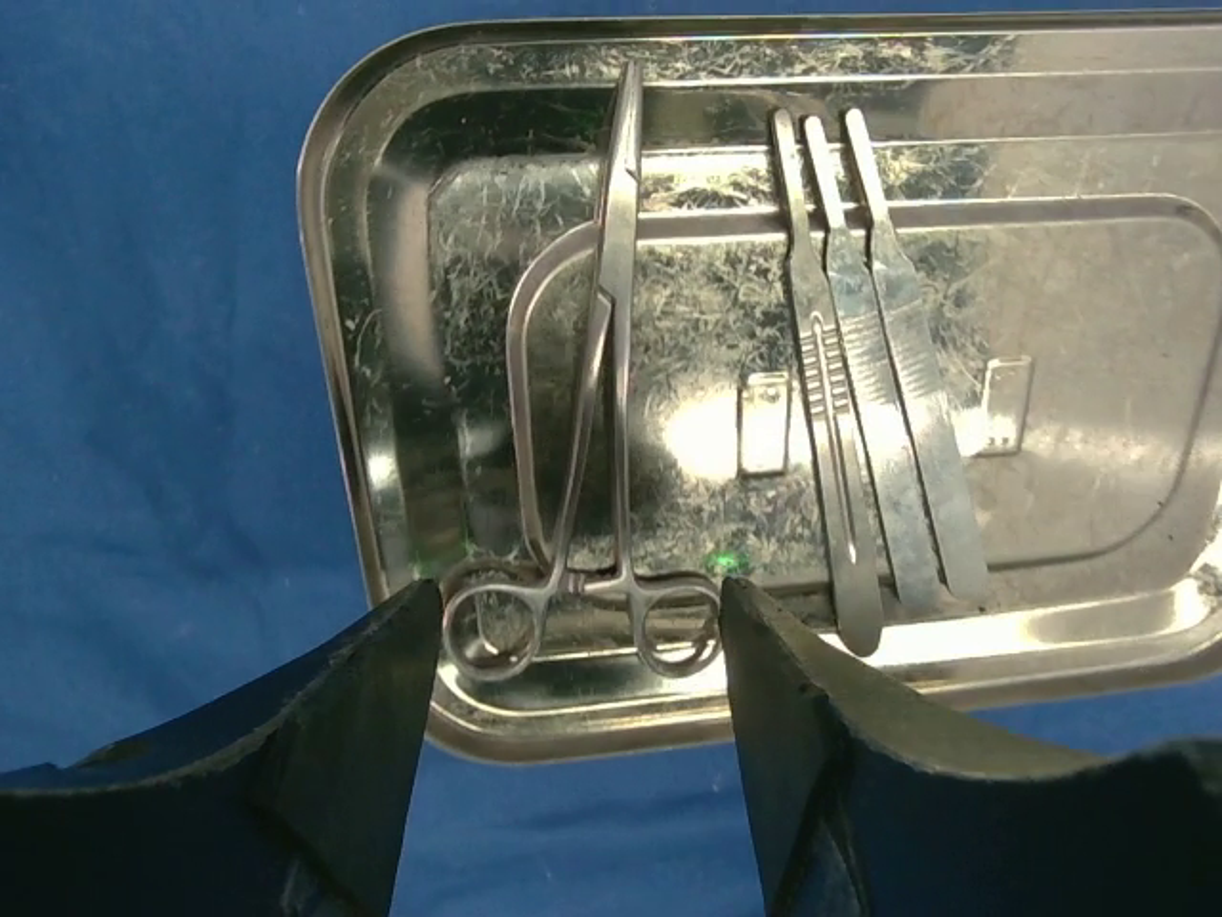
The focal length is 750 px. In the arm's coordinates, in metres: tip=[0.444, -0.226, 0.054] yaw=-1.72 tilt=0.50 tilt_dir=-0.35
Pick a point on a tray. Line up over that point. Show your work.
Tray: at (1051, 148)
Going straight down, the gripper lands at: (574, 526)
Error right in the picture ≈ 0.104 m
Error up in the picture ≈ 0.084 m
Picture right, in the arm's axes = (cos(yaw), sin(yaw)) = (cos(-1.72), sin(-1.72)) = (-0.149, -0.989)
Picture up, in the arm's axes = (-sin(yaw), cos(yaw)) = (0.989, -0.149)
Move = error right × picture right + error up × picture up = 0.104 × (-0.149, -0.989) + 0.084 × (0.989, -0.149) = (0.068, -0.115) m
Goal = tip + move = (0.444, -0.226) + (0.068, -0.115) = (0.512, -0.341) m
Length of the move = √(0.068² + (-0.115)²) = 0.134 m
Lined up before moving (within 0.02 m)? 0.134 ≥ 0.02, so no
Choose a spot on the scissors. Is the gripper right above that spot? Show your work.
Scissors: at (537, 587)
Going straight down, the gripper lands at: (574, 526)
Error right in the picture ≈ -0.009 m
Error up in the picture ≈ -0.015 m
Picture right, in the arm's axes = (cos(yaw), sin(yaw)) = (cos(-1.72), sin(-1.72)) = (-0.149, -0.989)
Picture up, in the arm's axes = (-sin(yaw), cos(yaw)) = (0.989, -0.149)
Move = error right × picture right + error up × picture up = -0.009 × (-0.149, -0.989) + (-0.015) × (0.989, -0.149) = (-0.013, 0.011) m
Goal = tip + move = (0.444, -0.226) + (-0.013, 0.011) = (0.431, -0.215) m
Length of the move = √((-0.013)² + 0.011²) = 0.017 m
Lined up (within 0.02 m)? 0.017 < 0.02, so yes
